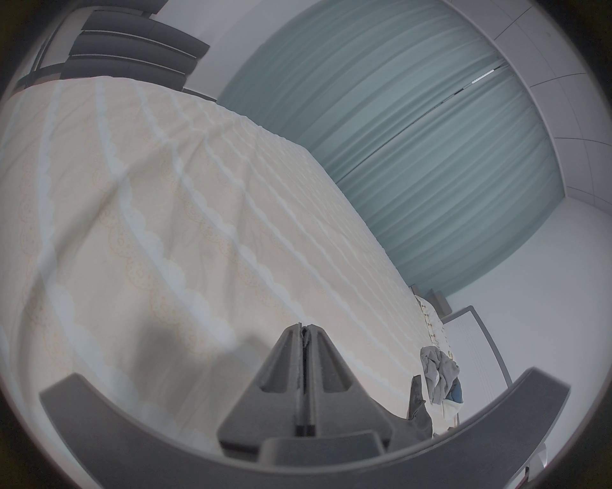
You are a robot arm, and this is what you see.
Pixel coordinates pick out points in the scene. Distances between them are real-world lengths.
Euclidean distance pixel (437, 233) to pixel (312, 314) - 162 centimeters
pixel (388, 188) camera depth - 126 centimeters
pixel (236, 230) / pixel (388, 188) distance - 141 centimeters
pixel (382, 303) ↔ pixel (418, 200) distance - 122 centimeters
